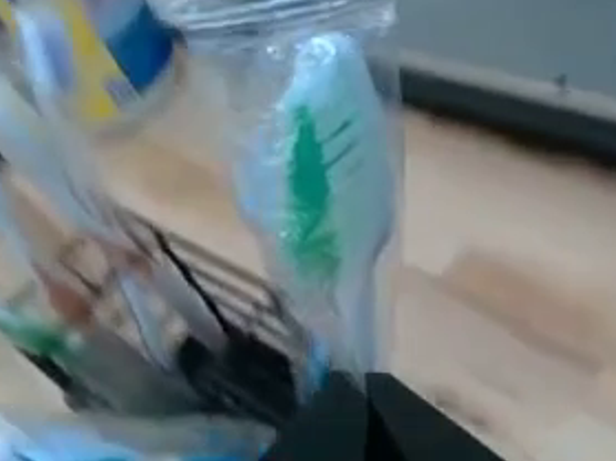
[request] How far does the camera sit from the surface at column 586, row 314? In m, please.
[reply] 0.312
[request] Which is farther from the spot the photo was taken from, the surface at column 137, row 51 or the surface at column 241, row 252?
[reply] surface at column 137, row 51
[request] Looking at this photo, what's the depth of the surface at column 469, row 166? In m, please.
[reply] 0.401
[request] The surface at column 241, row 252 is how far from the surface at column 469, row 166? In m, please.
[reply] 0.139
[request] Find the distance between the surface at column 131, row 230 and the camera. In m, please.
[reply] 0.286
